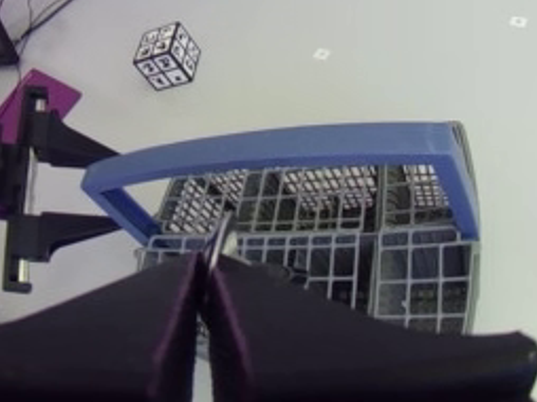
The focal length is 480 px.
Q1. Tell me: the handle near (343, 142) or the black-and-white patterned cube, which is nearer the camera?
A1. handle

Q2. How broad is the black-and-white patterned cube in centimeters? Round it.
A2. 8

Q3. Between the handle near (343, 142) and the black-and-white patterned cube near (170, 51), what's the distance in centimeters? Round it.
A3. 44

